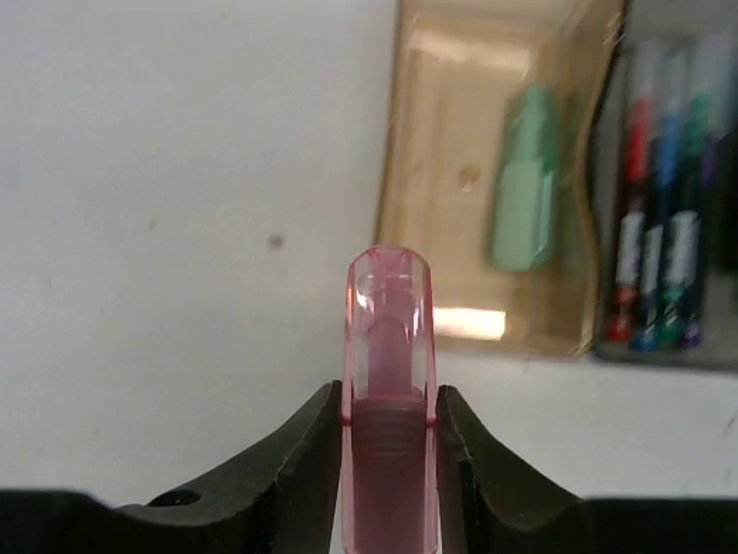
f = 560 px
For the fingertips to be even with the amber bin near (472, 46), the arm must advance 18.9 centimeters.
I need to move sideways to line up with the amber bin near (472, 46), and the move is 3.2 centimeters right.
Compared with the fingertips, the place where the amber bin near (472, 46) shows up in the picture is higher.
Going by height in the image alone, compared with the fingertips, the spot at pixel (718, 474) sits lower.
